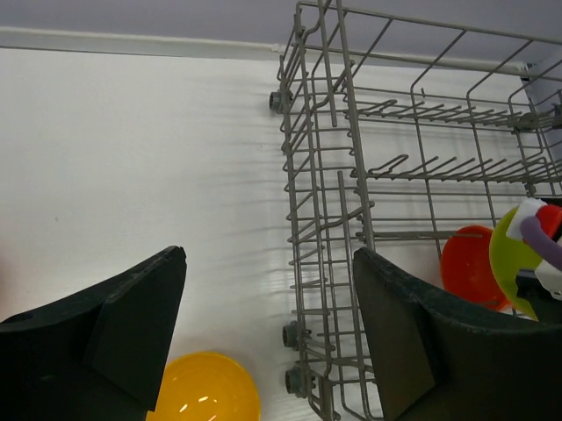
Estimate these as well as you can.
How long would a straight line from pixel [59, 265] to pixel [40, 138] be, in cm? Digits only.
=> 17
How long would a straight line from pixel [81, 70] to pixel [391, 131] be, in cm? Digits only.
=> 46
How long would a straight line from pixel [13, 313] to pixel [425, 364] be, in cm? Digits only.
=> 45
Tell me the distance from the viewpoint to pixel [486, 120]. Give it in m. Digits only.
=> 0.58
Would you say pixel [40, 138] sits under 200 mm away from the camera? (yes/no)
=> no
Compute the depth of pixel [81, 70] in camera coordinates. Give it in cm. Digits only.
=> 47
